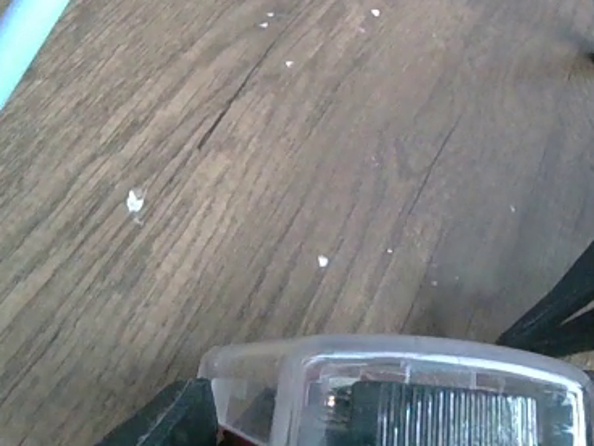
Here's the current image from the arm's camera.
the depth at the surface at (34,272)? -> 25.5 cm
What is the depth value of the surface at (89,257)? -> 26.2 cm
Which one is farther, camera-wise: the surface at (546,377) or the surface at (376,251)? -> The surface at (376,251)
